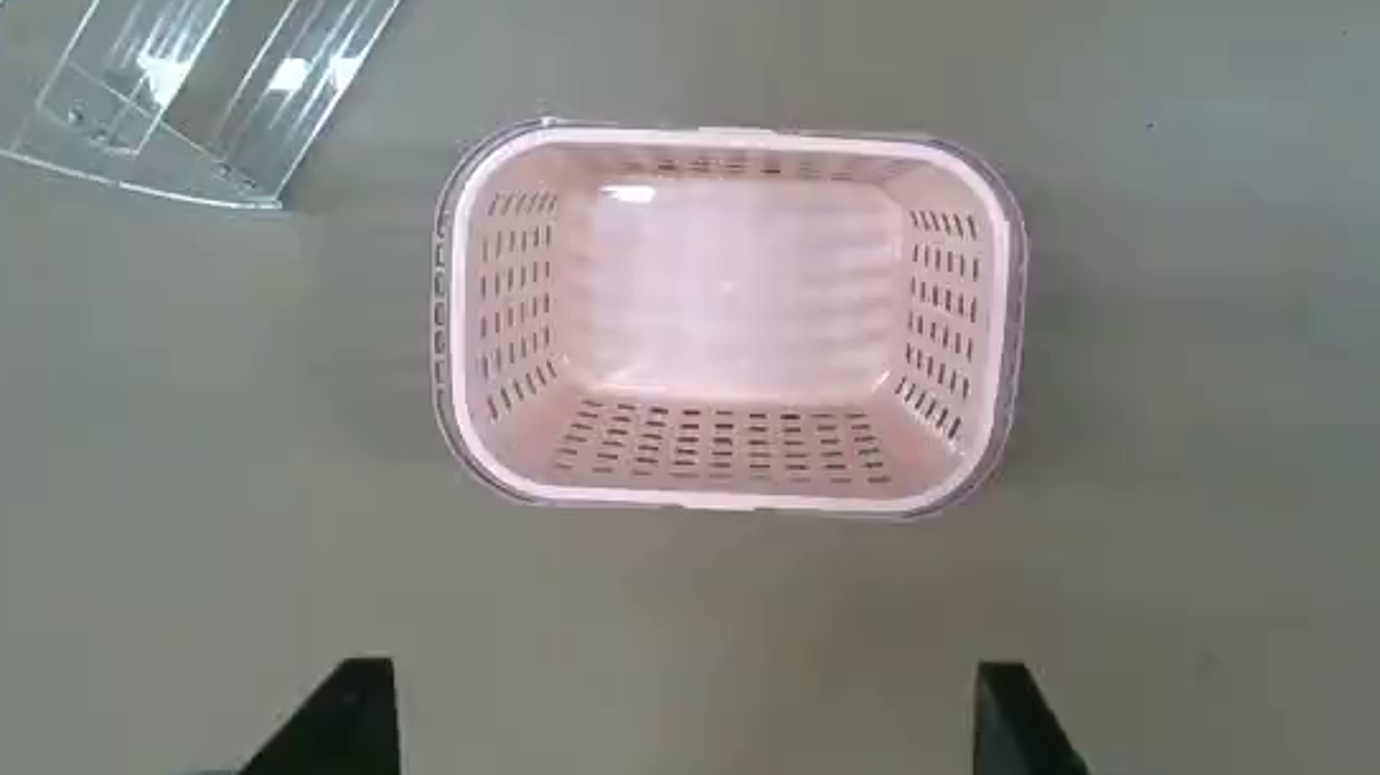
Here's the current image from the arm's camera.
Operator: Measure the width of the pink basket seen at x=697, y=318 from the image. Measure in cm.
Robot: about 19.8cm
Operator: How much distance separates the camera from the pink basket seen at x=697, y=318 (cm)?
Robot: about 67.4cm
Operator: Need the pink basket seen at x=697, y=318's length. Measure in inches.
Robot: about 11.7in
